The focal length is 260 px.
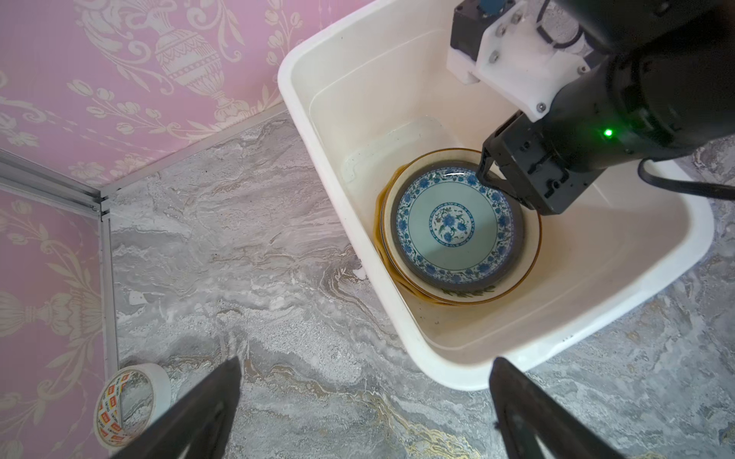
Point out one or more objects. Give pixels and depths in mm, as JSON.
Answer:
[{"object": "top plate", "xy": [453, 227], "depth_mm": 319}, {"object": "tape roll", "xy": [131, 401], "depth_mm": 360}]

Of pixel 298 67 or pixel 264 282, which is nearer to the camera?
pixel 298 67

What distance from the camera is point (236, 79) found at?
43.5cm

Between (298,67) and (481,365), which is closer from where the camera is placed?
(481,365)

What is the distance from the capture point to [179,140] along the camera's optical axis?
1.604 feet

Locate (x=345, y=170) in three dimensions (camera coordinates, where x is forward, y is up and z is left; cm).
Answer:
(41.8, 8.3, 3.2)

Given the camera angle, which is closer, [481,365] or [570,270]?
[481,365]

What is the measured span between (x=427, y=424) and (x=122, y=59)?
59.8 centimetres

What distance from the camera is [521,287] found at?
0.273 metres

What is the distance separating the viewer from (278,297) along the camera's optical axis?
378mm

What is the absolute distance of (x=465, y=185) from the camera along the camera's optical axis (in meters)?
0.330

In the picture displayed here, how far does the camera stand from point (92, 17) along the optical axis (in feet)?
1.010

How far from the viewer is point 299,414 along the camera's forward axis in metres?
0.329

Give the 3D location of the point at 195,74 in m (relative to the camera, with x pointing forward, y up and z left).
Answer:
(0.404, 0.221, 0.265)

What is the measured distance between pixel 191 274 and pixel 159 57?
0.299m

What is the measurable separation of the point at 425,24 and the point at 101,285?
65.4 cm

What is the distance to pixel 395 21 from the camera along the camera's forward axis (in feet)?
0.944

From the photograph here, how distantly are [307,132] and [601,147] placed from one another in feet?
0.690
